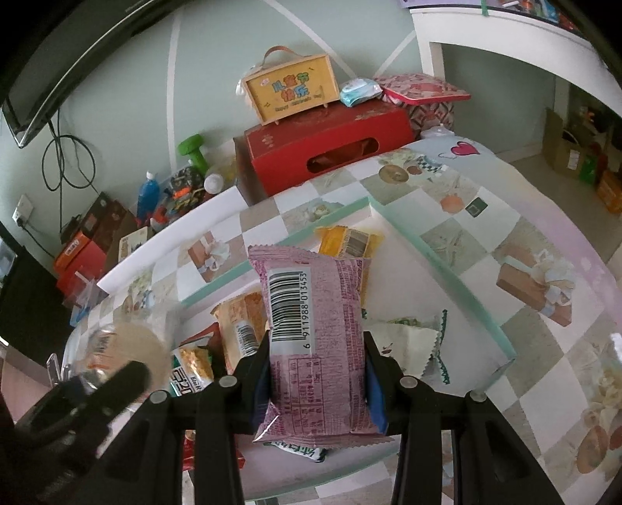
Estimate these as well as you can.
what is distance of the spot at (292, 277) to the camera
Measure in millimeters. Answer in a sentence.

Seen from the camera, the spot at (292, 277) lies at a depth of 105 millimeters.

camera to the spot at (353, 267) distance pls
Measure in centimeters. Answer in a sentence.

The spot at (353, 267) is at a depth of 11.4 centimeters.

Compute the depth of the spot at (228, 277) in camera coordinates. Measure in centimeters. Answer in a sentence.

From the lens, the spot at (228, 277) is about 26.9 centimeters away.

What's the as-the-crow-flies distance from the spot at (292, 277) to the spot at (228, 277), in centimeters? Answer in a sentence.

The direct distance between the spot at (292, 277) and the spot at (228, 277) works out to 18.8 centimeters.

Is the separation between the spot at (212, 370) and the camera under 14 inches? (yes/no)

Yes

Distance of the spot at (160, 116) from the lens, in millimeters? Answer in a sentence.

Relative to the camera, the spot at (160, 116) sits at a depth of 430 millimeters.

